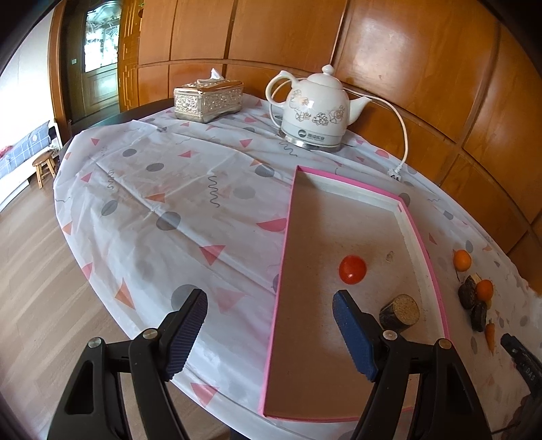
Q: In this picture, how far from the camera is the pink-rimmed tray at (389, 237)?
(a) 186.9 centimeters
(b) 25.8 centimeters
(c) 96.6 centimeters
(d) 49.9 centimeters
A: (b) 25.8 centimeters
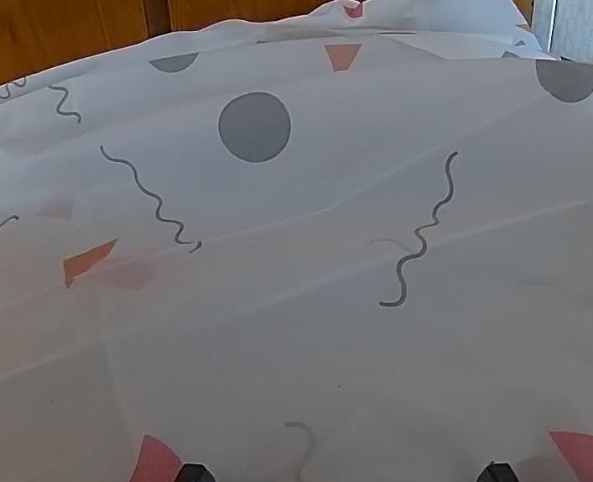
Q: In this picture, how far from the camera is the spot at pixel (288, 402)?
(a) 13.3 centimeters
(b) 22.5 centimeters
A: (a) 13.3 centimeters
